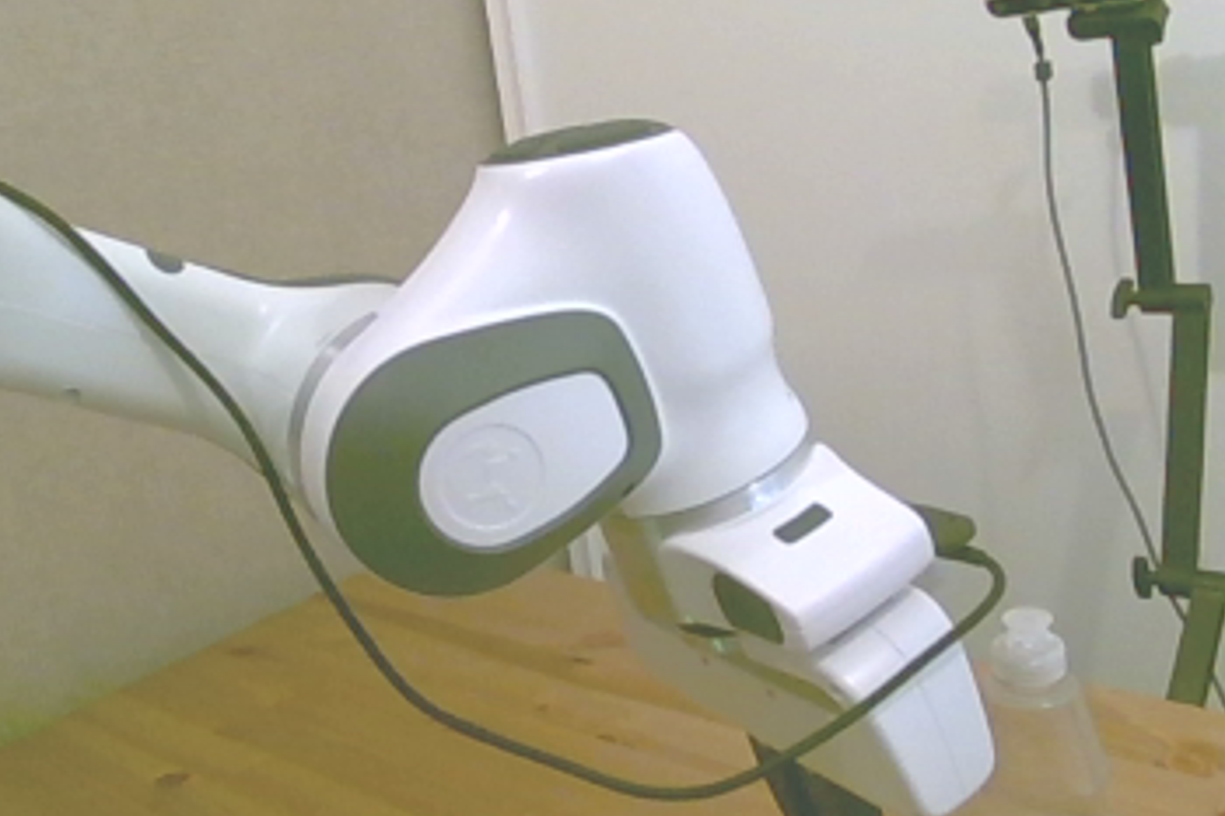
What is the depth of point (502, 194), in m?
0.448
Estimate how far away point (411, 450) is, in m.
0.412
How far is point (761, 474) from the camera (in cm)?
48.1
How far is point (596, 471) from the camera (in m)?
0.436
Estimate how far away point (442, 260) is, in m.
0.448
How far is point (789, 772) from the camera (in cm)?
56.2
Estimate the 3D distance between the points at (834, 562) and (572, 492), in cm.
9.2
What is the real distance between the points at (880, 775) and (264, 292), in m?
0.286
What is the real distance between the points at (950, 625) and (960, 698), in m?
0.025
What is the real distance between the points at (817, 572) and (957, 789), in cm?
9.0
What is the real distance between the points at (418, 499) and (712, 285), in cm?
12.2
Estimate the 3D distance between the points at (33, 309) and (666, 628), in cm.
27.7
